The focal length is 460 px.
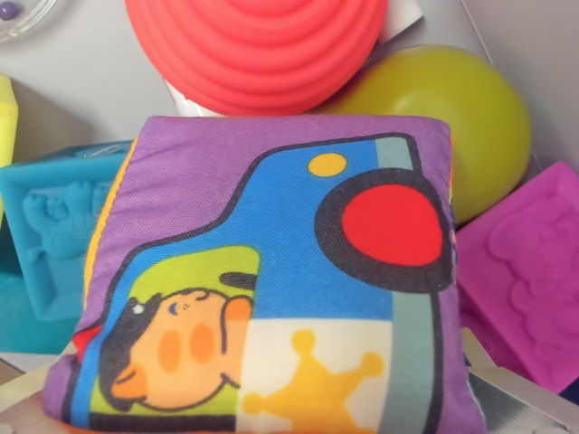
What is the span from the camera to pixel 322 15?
0.122 meters

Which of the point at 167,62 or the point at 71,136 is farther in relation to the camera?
the point at 71,136

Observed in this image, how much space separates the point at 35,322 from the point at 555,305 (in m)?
0.202

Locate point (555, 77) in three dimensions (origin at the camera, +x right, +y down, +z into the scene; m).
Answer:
(0.080, -0.043, 0.142)

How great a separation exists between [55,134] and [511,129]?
7.02 inches

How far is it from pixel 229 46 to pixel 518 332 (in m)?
0.119

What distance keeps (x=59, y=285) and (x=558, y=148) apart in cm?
17.9

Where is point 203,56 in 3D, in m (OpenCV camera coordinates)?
(-0.025, -0.044, 0.125)

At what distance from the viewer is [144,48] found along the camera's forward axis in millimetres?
136

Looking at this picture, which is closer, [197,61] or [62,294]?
[197,61]

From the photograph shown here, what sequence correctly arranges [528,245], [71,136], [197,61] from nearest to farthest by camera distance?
1. [197,61]
2. [528,245]
3. [71,136]

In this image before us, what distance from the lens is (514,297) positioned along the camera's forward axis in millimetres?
144

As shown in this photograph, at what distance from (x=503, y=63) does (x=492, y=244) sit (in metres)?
0.065

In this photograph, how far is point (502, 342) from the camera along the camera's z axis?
0.474 ft

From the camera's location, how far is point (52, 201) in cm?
15.1

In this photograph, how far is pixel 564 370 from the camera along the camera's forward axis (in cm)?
13.8

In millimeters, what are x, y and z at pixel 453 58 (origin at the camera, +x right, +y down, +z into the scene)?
(49, -49, 143)

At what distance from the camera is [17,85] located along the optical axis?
0.192 meters

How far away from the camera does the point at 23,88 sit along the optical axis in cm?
19.2

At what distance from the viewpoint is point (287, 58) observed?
0.411 ft

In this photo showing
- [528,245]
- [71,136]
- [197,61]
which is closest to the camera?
[197,61]

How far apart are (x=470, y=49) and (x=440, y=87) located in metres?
0.048

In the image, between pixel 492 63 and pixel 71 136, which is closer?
pixel 492 63
